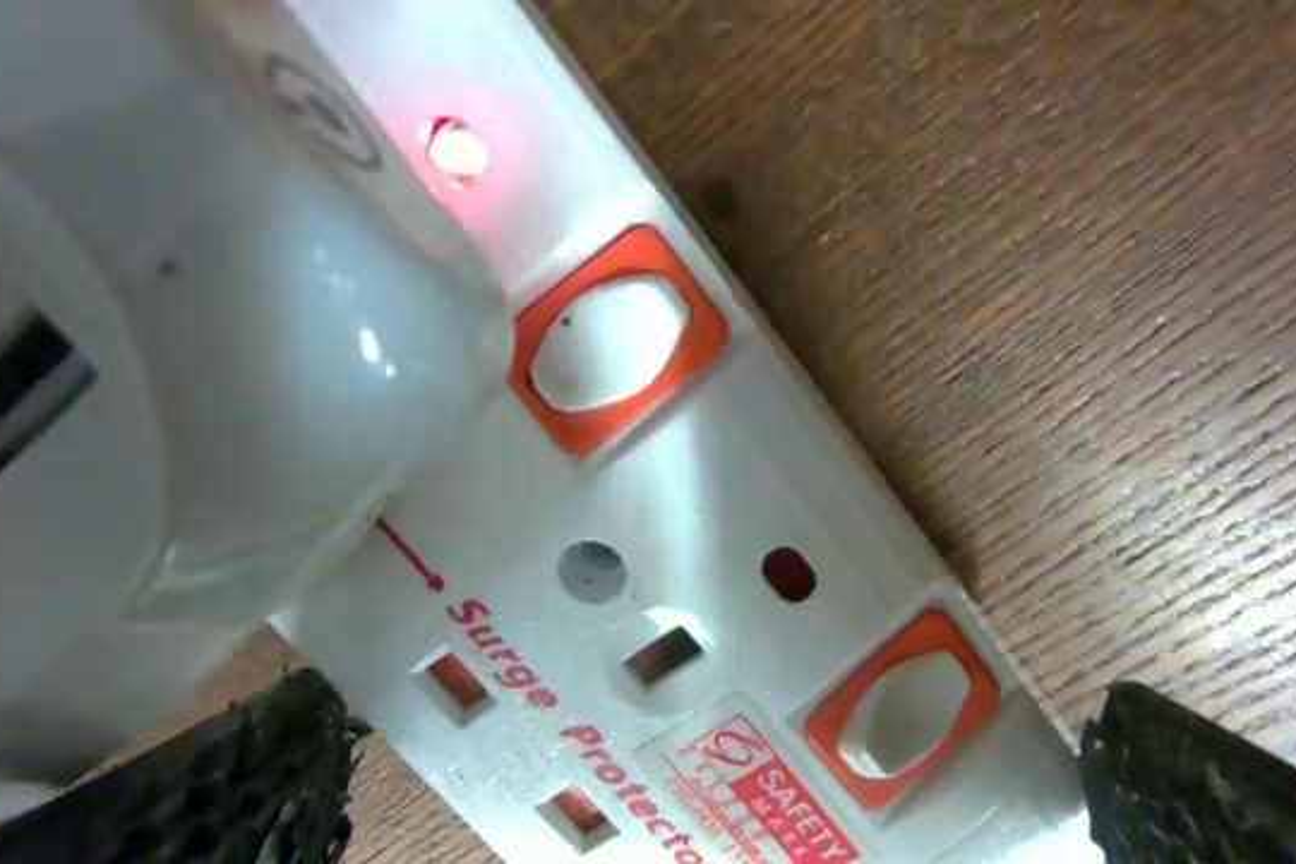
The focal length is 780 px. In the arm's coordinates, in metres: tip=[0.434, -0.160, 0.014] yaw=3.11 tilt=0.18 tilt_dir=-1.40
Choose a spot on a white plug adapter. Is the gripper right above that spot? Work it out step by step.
White plug adapter: pixel (159, 361)
Going straight down, the gripper lands at: (723, 715)
Gap right in the picture ≈ -0.032 m
Gap up in the picture ≈ 0.050 m
Picture right, in the arm's axes = (cos(yaw), sin(yaw)) = (cos(3.11), sin(3.11)) = (-1.000, 0.032)
Picture up, in the arm's axes = (-sin(yaw), cos(yaw)) = (-0.032, -1.000)
Move = gap right × picture right + gap up × picture up = -0.032 × (-1.000, 0.032) + 0.050 × (-0.032, -1.000) = (0.030, -0.051) m
Target = tip + move = (0.434, -0.160) + (0.030, -0.051) = (0.464, -0.211) m
Distance to move = √(0.030² + (-0.051)²) = 0.059 m
Lined up (within 0.02 m)? 0.059 ≥ 0.02, so no
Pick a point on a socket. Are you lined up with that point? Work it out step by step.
Socket: pixel (663, 603)
Going straight down, the gripper lands at: (723, 715)
Gap right in the picture ≈ -0.007 m
Gap up in the picture ≈ 0.018 m
Picture right, in the arm's axes = (cos(yaw), sin(yaw)) = (cos(3.11), sin(3.11)) = (-1.000, 0.032)
Picture up, in the arm's axes = (-sin(yaw), cos(yaw)) = (-0.032, -1.000)
Move = gap right × picture right + gap up × picture up = -0.007 × (-1.000, 0.032) + 0.018 × (-0.032, -1.000) = (0.006, -0.018) m
Target = tip + move = (0.434, -0.160) + (0.006, -0.018) = (0.440, -0.178) m
Distance to move = √(0.006² + (-0.018)²) = 0.019 m
Lined up (within 0.02 m)? 0.019 < 0.02, so yes
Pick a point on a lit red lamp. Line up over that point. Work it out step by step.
Lit red lamp: pixel (457, 150)
Going straight down, the gripper lands at: (723, 715)
Gap right in the picture ≈ -0.026 m
Gap up in the picture ≈ 0.065 m
Picture right, in the arm's axes = (cos(yaw), sin(yaw)) = (cos(3.11), sin(3.11)) = (-1.000, 0.032)
Picture up, in the arm's axes = (-sin(yaw), cos(yaw)) = (-0.032, -1.000)
Move = gap right × picture right + gap up × picture up = -0.026 × (-1.000, 0.032) + 0.065 × (-0.032, -1.000) = (0.024, -0.066) m
Target = tip + move = (0.434, -0.160) + (0.024, -0.066) = (0.458, -0.226) m
Distance to move = √(0.024² + (-0.066)²) = 0.070 m
Already lined up (within 0.02 m)? 0.070 ≥ 0.02, so no
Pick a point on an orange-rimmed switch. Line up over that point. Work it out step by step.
Orange-rimmed switch: pixel (608, 339)
Going straight down, the gripper lands at: (723, 715)
Gap right in the picture ≈ -0.011 m
Gap up in the picture ≈ 0.047 m
Picture right, in the arm's axes = (cos(yaw), sin(yaw)) = (cos(3.11), sin(3.11)) = (-1.000, 0.032)
Picture up, in the arm's axes = (-sin(yaw), cos(yaw)) = (-0.032, -1.000)
Move = gap right × picture right + gap up × picture up = -0.011 × (-1.000, 0.032) + 0.047 × (-0.032, -1.000) = (0.009, -0.047) m
Target = tip + move = (0.434, -0.160) + (0.009, -0.047) = (0.443, -0.207) m
Distance to move = √(0.009² + (-0.047)²) = 0.048 m
Already lined up (within 0.02 m)? 0.048 ≥ 0.02, so no
